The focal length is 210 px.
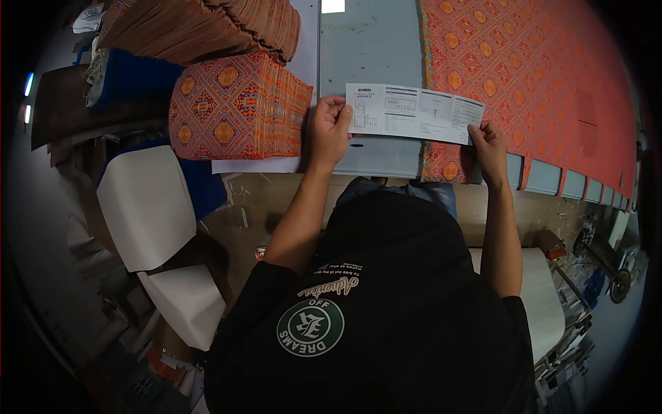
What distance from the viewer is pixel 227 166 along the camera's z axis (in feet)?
1.714

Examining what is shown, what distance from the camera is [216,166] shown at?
1.729 feet

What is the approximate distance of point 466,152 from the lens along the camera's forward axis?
1.284 ft

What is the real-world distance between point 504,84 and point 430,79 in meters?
0.201

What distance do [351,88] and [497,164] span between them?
0.313 m

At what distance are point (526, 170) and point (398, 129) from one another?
1.191ft

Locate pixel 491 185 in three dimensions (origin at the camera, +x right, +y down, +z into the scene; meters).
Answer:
(0.317, -0.037, 0.330)

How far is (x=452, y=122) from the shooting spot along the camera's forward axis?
35.3 centimetres

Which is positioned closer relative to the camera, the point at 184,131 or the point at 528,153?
the point at 184,131

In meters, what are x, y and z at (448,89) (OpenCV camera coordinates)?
(0.247, -0.242, 0.349)

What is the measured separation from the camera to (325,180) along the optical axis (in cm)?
40.2

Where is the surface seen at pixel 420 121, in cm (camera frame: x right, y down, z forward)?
(17.3, -16.0, 36.3)

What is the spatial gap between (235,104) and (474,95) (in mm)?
468

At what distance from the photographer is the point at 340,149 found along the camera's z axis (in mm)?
385

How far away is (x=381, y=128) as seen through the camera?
375 millimetres

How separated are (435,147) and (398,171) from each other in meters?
0.101

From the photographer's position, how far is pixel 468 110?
0.325 meters

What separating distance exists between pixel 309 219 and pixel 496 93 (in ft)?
1.667

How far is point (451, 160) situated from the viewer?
0.395 metres

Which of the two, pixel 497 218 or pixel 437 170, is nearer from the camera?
pixel 497 218
